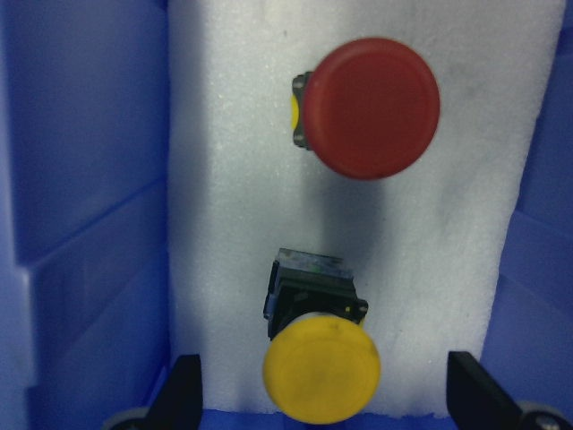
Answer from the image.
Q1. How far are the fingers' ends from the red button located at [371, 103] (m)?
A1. 0.101 metres.

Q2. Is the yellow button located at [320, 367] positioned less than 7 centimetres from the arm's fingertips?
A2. Yes.

